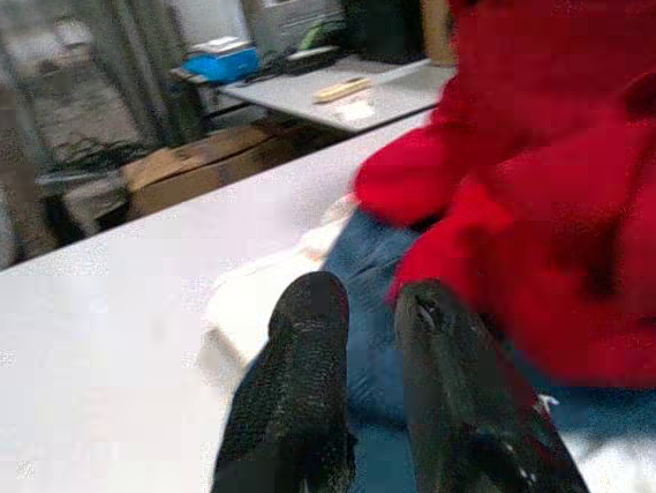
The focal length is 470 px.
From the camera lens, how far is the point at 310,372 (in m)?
0.064

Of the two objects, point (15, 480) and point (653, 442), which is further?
point (15, 480)

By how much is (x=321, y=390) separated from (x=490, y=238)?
14.7 cm

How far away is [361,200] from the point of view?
0.348m

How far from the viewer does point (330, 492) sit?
0.198ft

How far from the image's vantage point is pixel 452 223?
22.2cm

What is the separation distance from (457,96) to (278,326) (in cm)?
29.4

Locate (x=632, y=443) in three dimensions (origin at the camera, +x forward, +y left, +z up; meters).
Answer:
(0.166, -0.111, -0.072)

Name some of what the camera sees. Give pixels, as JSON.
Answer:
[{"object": "blue cloth", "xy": [369, 269]}]

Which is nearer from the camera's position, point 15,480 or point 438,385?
point 438,385

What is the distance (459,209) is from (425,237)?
2.3cm

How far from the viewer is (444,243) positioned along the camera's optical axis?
21.4 centimetres

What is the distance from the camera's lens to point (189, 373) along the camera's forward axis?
33.2 cm

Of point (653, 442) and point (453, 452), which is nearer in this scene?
point (453, 452)

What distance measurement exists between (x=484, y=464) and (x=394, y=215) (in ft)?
0.909

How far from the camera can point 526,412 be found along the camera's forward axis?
6.1 centimetres

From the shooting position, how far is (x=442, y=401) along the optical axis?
62mm

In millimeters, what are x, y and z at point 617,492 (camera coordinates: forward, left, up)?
(158, -101, -86)
